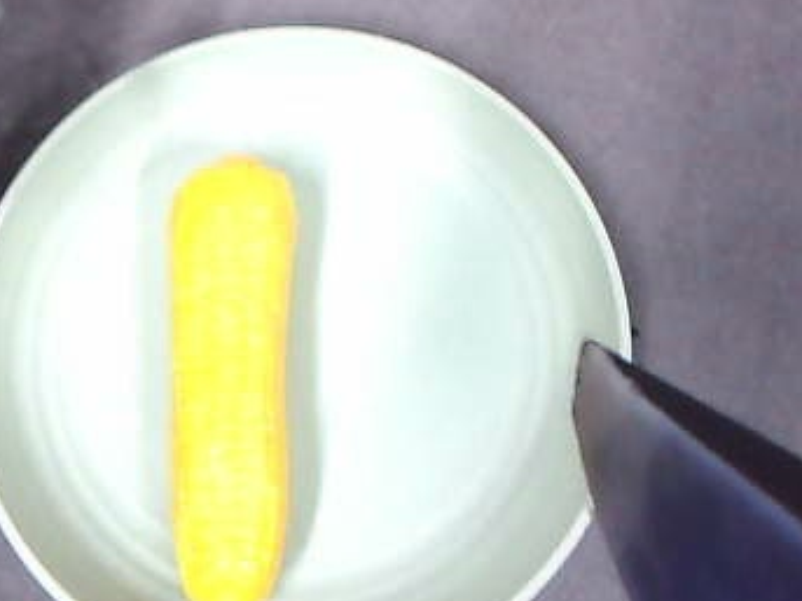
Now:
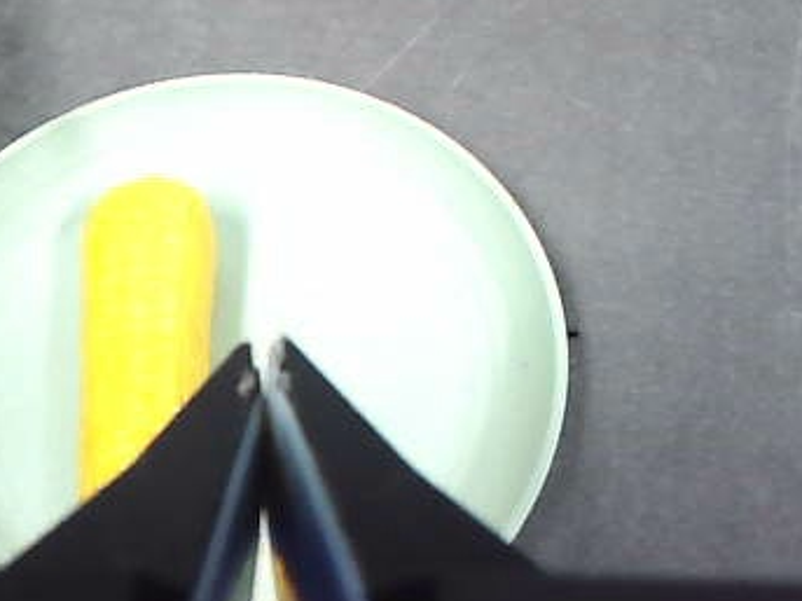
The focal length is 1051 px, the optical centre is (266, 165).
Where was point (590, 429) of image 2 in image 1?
hidden
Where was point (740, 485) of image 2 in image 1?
hidden
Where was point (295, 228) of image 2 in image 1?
[373, 195]
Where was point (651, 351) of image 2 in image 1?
[705, 357]
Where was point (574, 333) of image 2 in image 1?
[636, 331]
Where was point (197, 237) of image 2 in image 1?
[283, 235]
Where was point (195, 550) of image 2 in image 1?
on the gripper
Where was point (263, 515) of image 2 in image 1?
on the gripper
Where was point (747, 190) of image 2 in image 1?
out of view
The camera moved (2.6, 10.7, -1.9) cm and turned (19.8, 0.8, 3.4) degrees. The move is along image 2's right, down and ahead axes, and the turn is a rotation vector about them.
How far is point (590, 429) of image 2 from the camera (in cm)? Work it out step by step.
In image 1: hidden, so can't triangulate
Depth by eye ≈ 30.1 cm
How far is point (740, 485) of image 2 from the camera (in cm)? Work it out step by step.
In image 1: hidden, so can't triangulate
Depth by eye ≈ 28.8 cm
